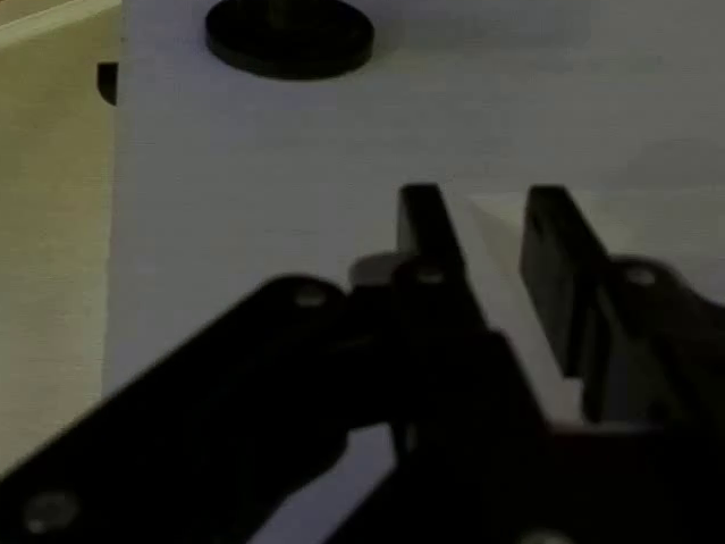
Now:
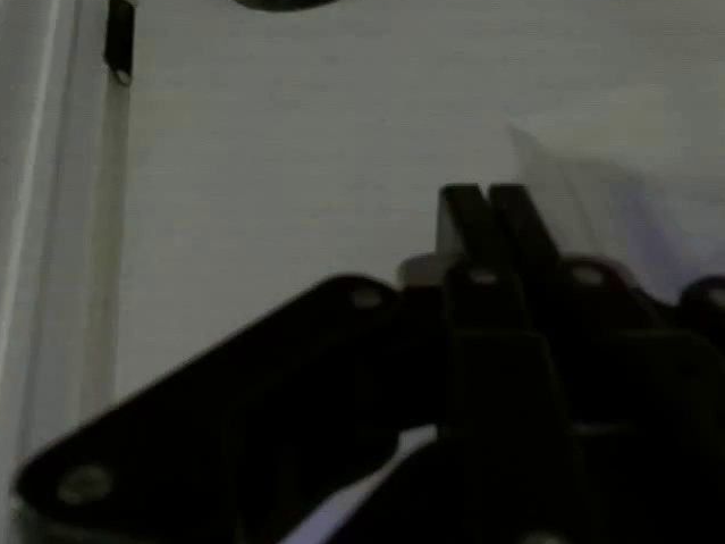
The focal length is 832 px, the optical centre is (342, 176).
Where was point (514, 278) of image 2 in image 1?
on the gripper
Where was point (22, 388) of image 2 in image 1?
out of view
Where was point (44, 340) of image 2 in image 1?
out of view
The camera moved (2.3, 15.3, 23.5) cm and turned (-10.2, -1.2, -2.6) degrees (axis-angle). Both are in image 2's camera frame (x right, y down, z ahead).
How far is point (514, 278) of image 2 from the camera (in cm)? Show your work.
Same point in image 1: it moves with the camera, so can't triangulate
Estimated depth ≈ 13.0 cm
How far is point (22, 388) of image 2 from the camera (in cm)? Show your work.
Same point in image 1: out of view, so can't triangulate
Estimated depth ≈ 21.1 cm
